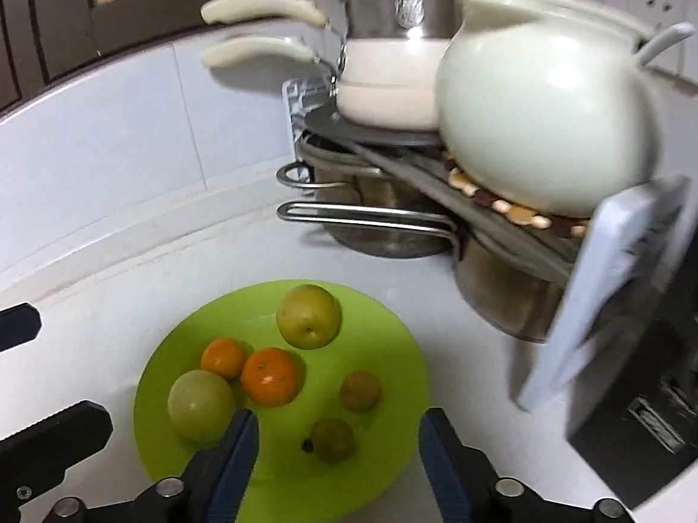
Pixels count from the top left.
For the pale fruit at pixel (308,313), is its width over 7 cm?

Nope.

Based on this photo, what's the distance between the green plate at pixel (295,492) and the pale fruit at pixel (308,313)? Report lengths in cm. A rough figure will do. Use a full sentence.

The pale fruit at pixel (308,313) lies at a distance from the green plate at pixel (295,492) of about 13 cm.

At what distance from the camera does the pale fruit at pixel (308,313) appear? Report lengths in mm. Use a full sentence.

Along the camera's viewing axis, the pale fruit at pixel (308,313) is 272 mm out.

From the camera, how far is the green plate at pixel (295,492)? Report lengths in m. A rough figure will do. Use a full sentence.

The z-distance from the camera to the green plate at pixel (295,492) is 0.21 m.

